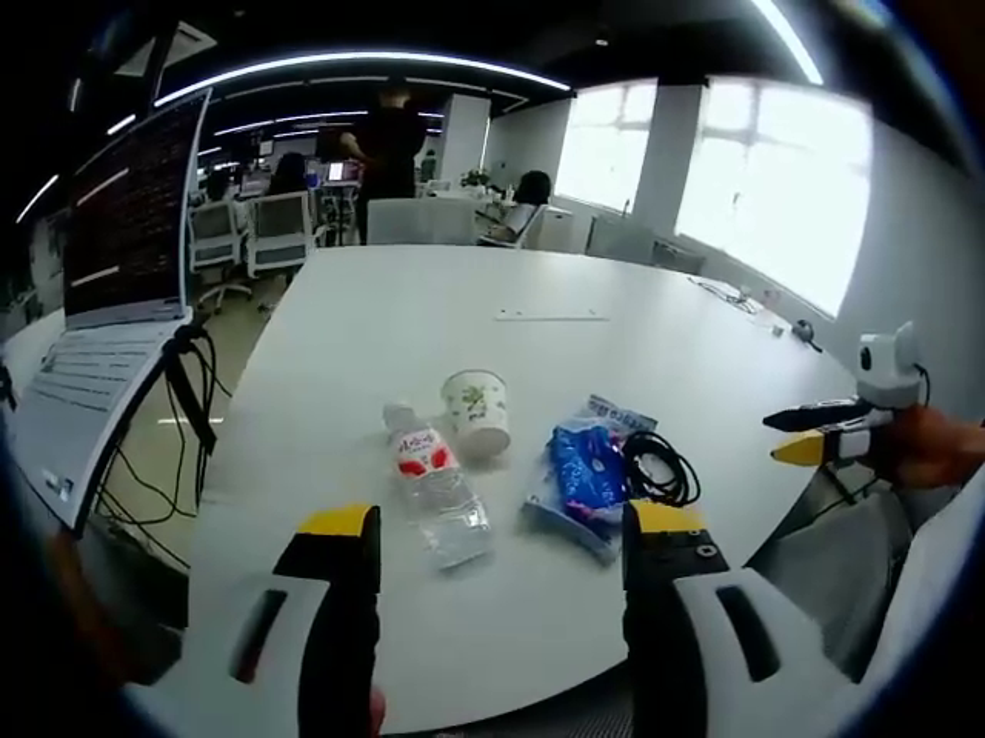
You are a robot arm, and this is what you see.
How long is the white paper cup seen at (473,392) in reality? Around 0.095 m, longest side.
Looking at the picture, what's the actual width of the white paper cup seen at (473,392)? 0.059 m wide.
